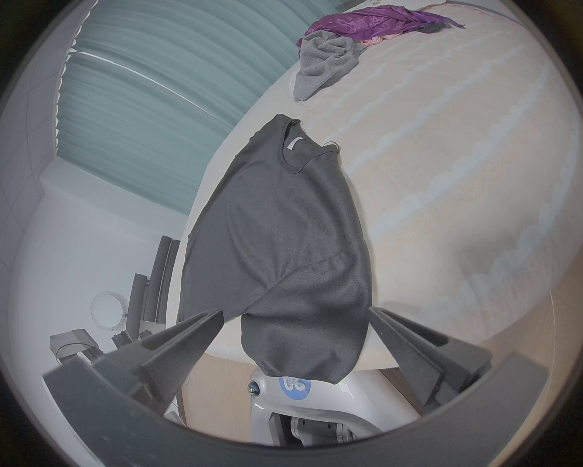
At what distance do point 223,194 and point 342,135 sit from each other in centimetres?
38.8

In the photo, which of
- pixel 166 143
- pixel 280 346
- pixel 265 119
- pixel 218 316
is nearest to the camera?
pixel 218 316

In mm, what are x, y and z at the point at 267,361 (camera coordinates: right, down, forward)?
(-25, 131, 133)

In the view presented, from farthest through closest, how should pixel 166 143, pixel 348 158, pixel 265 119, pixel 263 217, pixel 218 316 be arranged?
pixel 166 143 → pixel 265 119 → pixel 263 217 → pixel 348 158 → pixel 218 316

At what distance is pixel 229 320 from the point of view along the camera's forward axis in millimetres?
220

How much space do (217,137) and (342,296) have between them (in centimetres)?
186.4

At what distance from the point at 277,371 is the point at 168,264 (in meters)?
2.42

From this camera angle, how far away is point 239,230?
290 mm

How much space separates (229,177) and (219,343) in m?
0.44

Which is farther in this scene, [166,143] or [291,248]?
[166,143]

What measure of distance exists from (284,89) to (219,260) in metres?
0.71

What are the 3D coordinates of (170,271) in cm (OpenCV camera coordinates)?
(-166.9, 51.7, 181.5)

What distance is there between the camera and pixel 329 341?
110mm

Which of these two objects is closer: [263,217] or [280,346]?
[280,346]

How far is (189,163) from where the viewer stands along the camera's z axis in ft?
5.25

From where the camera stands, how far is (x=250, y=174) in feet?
1.17

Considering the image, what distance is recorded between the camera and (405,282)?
93 millimetres

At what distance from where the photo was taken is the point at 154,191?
178.1 centimetres

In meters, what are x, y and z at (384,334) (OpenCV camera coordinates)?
(0.049, 0.053, 0.067)

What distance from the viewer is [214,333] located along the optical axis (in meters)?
0.08

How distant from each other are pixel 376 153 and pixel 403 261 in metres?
0.11

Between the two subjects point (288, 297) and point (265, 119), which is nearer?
point (288, 297)

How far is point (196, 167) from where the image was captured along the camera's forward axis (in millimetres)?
1655
